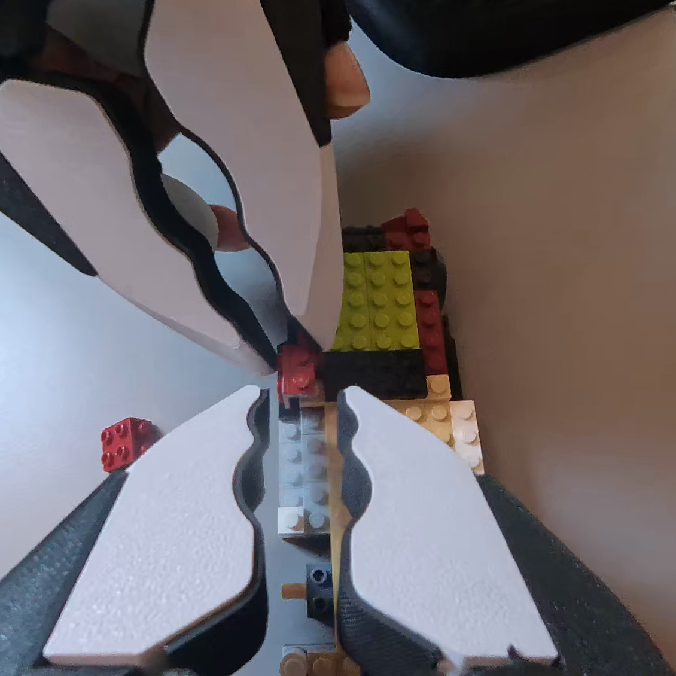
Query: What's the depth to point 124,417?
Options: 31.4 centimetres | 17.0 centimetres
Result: 17.0 centimetres
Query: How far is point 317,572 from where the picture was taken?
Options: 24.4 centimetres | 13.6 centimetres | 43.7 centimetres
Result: 13.6 centimetres
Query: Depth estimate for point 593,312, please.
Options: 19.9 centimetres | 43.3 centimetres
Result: 19.9 centimetres
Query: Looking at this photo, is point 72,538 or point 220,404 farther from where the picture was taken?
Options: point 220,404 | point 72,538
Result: point 220,404
